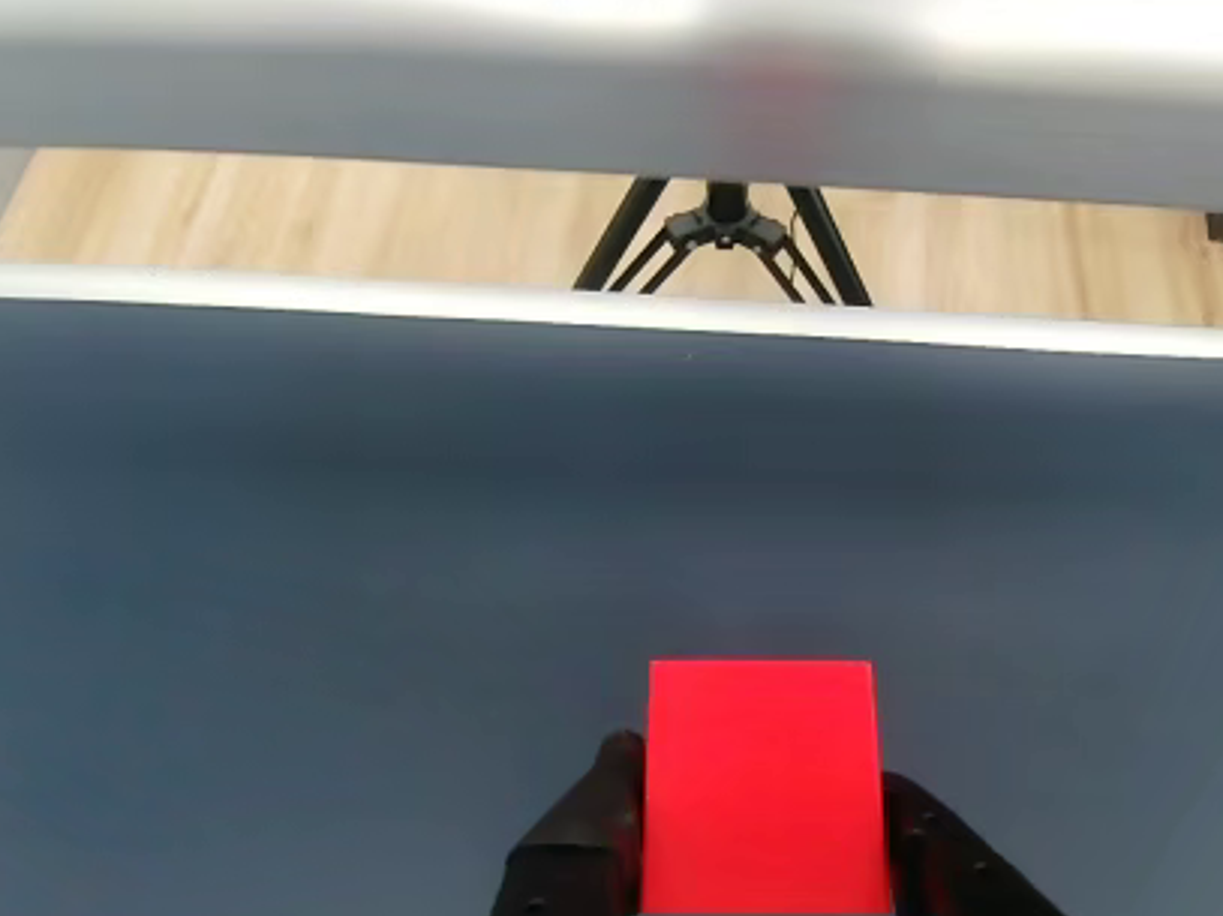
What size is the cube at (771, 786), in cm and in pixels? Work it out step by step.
True size: about 3.7 cm
Endpoints: (644, 786), (881, 786)
Size in the image = 881 - 644 = 237 px
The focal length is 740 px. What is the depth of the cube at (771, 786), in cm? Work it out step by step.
Depth = focal length * true size / size in the image = 740 * 3.7 / 237 = 11.6 cm
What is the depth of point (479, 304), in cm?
17.5
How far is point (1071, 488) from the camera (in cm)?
17.5
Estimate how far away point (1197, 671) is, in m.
0.168
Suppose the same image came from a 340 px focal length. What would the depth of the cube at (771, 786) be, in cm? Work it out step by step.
Depth = focal length * true size / size in the image = 340 * 3.7 / 237 = 5.3 cm
